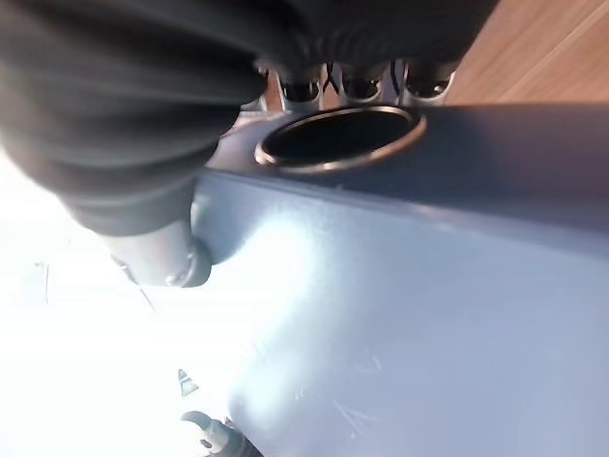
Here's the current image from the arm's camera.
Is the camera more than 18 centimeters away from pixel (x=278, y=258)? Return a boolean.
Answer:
false
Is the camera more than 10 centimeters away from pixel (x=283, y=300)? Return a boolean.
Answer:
false
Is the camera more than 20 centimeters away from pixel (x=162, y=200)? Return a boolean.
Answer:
false
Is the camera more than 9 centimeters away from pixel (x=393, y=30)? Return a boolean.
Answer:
false
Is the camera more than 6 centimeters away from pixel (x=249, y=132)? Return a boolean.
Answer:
true
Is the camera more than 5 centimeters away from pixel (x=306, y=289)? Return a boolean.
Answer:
true
